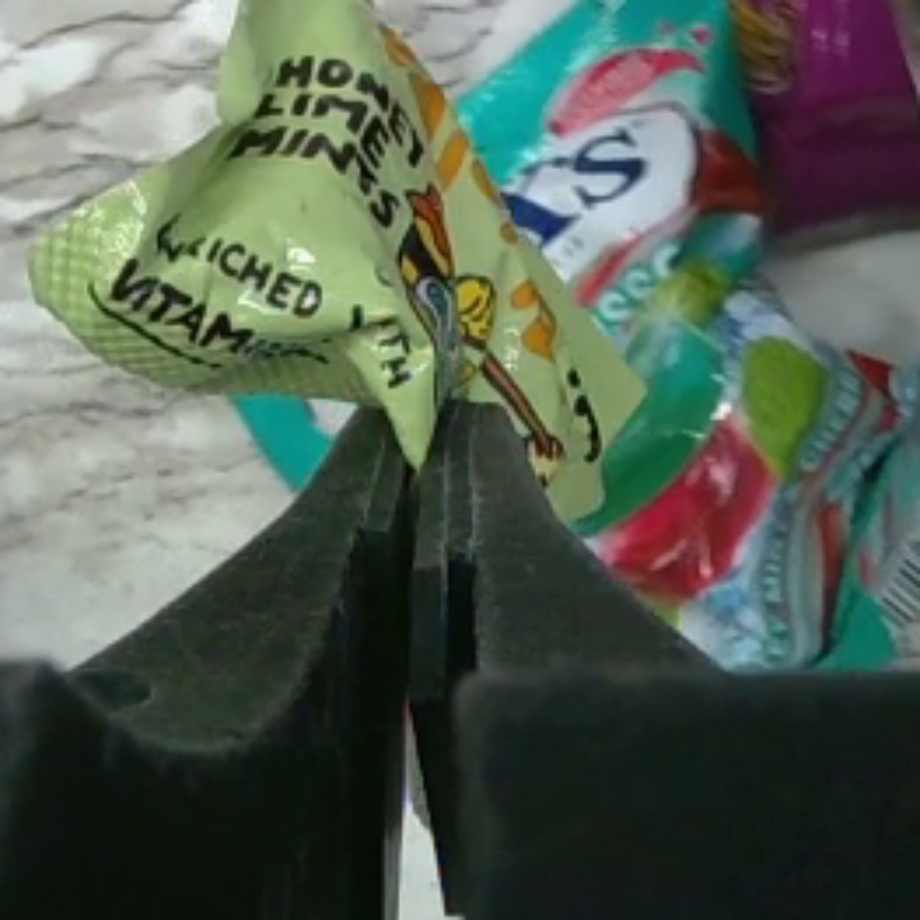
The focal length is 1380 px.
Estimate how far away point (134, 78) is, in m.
0.325
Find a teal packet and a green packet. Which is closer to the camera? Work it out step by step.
Teal packet: pixel (771, 477), depth ≈ 23.7 cm
Green packet: pixel (327, 250), depth ≈ 12.3 cm
Depths: 12.3 < 23.7
Answer: green packet
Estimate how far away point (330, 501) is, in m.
0.111
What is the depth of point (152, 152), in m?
0.320
